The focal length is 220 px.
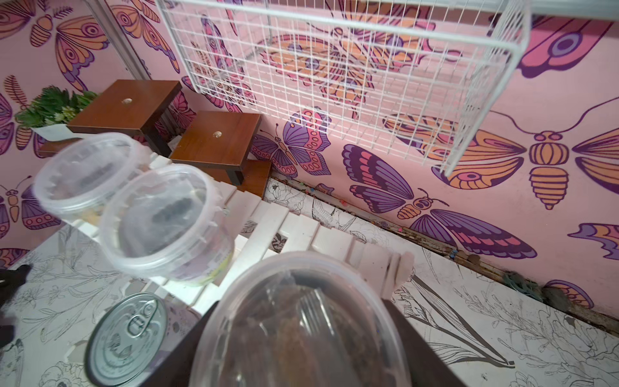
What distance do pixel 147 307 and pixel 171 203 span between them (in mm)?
157

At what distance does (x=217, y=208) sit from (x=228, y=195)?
85 mm

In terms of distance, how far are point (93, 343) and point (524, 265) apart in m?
0.648

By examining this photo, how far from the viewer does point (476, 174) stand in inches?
13.65

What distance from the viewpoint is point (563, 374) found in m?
0.332

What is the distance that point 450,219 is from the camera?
1.409 ft

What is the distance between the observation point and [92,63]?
554 millimetres

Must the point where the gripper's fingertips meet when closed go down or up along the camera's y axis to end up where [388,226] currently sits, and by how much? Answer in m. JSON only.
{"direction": "down", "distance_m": 0.029}

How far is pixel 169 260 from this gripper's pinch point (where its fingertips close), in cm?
7.8

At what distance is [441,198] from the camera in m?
0.409

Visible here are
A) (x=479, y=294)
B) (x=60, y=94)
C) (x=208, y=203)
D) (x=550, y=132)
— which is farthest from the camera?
(x=60, y=94)

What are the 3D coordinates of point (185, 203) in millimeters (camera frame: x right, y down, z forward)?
(-77, 8, 141)

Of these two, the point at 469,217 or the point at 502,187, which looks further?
the point at 469,217

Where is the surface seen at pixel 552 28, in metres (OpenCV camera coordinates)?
(0.242, -0.147, 0.212)

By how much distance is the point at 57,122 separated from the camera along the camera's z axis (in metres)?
0.449

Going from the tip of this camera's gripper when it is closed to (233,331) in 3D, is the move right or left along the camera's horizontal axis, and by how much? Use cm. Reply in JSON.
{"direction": "left", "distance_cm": 2.6}

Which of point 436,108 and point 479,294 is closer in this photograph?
point 436,108

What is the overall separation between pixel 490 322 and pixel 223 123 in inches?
24.54

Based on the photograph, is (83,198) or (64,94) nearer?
(83,198)

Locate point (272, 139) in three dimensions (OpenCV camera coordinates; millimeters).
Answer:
(-81, -120, 553)

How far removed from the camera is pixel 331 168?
50.7 centimetres

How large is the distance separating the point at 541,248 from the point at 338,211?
14.21 inches

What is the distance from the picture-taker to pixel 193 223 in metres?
0.131

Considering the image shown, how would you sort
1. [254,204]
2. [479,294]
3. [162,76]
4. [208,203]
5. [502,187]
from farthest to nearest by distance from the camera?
[162,76] → [479,294] → [502,187] → [254,204] → [208,203]

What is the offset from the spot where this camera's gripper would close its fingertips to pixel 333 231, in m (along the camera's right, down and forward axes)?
(0.025, -0.017, 0.094)

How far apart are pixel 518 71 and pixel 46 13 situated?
0.859 meters

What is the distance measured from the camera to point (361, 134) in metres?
0.405
